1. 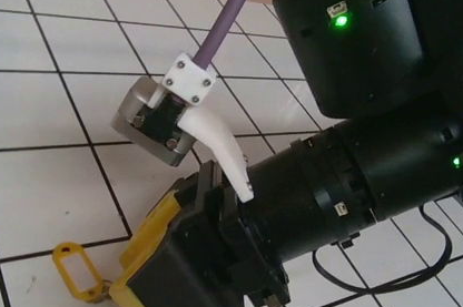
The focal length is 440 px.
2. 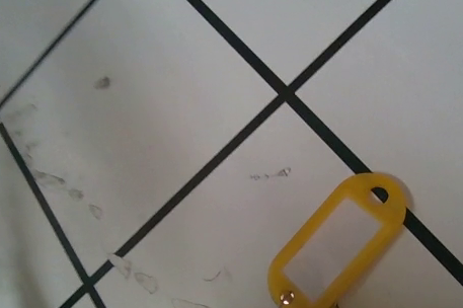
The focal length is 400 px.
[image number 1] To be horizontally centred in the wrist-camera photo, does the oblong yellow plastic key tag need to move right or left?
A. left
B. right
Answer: B
